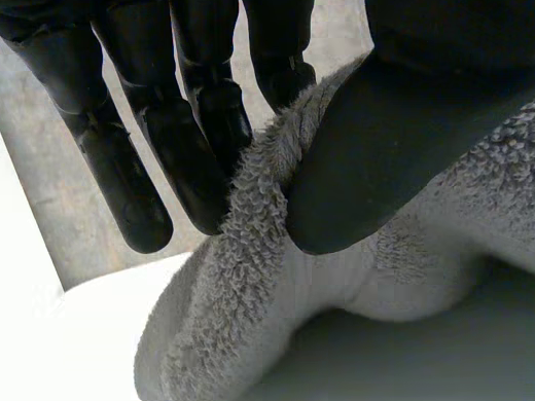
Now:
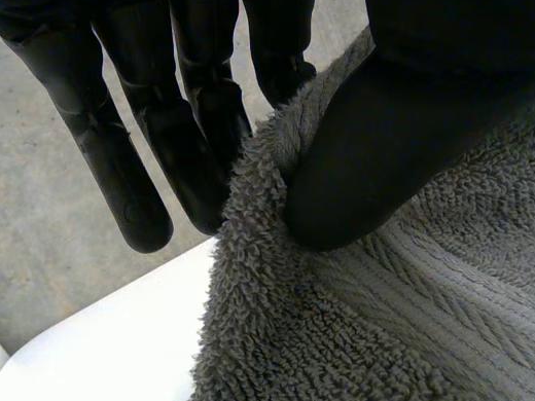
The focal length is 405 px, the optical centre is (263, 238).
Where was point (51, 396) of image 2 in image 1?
[99, 322]
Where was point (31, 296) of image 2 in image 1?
[91, 249]
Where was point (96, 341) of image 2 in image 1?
[136, 294]
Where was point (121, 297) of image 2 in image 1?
[160, 267]
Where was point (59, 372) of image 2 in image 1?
[105, 309]
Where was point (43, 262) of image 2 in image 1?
[107, 225]
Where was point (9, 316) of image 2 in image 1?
[71, 260]
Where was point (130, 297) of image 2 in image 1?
[167, 268]
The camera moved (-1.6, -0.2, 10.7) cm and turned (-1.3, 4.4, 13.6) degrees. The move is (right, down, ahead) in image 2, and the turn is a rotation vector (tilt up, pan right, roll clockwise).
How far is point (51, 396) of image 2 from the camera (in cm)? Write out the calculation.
Same point in image 1: (99, 322)
Lens distortion: small
With the camera's turn undone = (99, 322) rotated by (1.3, -4.4, -13.6) degrees = (87, 356)
Disparity in y = 356 - 396 = -40 px
Pixels from centre = 356 - 238 = 118 px
Depth = (focal length * move down - pixels from centre * move ahead) / disparity = (405 * (-0.2) - 118 * 10.7) / (-40) = (-81 - 1262.6) / (-40) = -1343.6 / (-40) = 33.6 cm
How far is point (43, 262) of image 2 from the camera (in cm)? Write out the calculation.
Same point in image 1: (107, 225)
Lens distortion: small
With the camera's turn undone = (107, 225) rotated by (1.3, -4.4, -13.6) degrees = (71, 257)
Disparity in x = 71 - 43 = 28 px
Pixels from centre = 71 - 263 = -192 px
Depth = (focal length * move right - pixels from centre * move ahead) / disparity = (405 * (-1.6) - (-192) * 10.7) / 28 = (-648 - (-2054.4)) / 28 = 1406.4 / 28 = 50.2 cm
